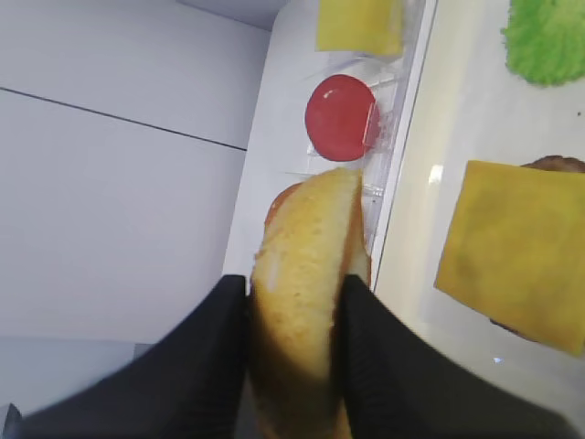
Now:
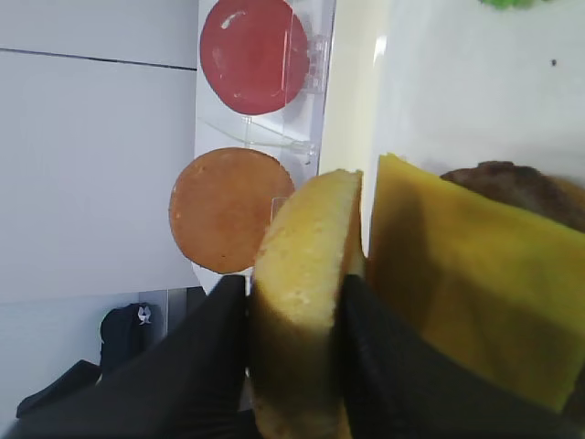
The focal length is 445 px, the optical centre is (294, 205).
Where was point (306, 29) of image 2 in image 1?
[379, 108]
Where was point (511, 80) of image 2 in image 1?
[549, 126]
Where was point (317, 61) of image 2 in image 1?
[387, 129]
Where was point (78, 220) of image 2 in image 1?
[119, 266]
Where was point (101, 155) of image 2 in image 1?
[151, 209]
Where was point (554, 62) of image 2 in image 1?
[579, 113]
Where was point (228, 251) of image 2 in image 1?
hidden
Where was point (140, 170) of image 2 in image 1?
[182, 227]
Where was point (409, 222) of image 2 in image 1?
[492, 199]
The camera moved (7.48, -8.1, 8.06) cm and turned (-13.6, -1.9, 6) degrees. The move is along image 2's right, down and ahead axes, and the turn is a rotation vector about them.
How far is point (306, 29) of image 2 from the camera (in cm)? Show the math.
Same point in image 1: (379, 108)
Lens distortion: small
Without the rotation = (379, 108) rotated by (13.6, 1.9, -6) degrees = (385, -22)
Parallax in x = 385 - 306 = 79 px
Pixels from centre = 385 - 294 = 91 px
Depth = (focal length * move right - pixels from centre * move ahead) / parallax = (445 * 7.48 - 91 * 8.06) / 79 = (3328.6 - 733.46) / 79 = 2595.14 / 79 = 32.8 cm
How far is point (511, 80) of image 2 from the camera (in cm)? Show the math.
Same point in image 1: (549, 126)
Lens distortion: small
Without the rotation = (549, 126) rotated by (13.6, 1.9, -6) degrees = (575, -24)
Parallax in y = -24 - 80 = -104 px
Pixels from centre = -24 - 205 = -229 px
Depth = (focal length * move down - pixels from centre * move ahead) / parallax = (445 * (-8.1) - (-229) * 8.06) / (-104) = (-3604.5 - (-1845.74)) / (-104) = -1758.76 / (-104) = 16.9 cm
